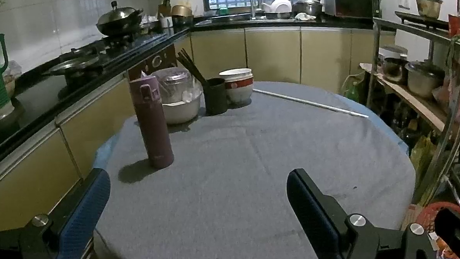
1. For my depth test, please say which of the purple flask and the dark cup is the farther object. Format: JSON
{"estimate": "dark cup"}
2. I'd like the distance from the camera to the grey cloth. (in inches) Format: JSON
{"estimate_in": 14.9}
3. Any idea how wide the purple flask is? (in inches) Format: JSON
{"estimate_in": 2.4}
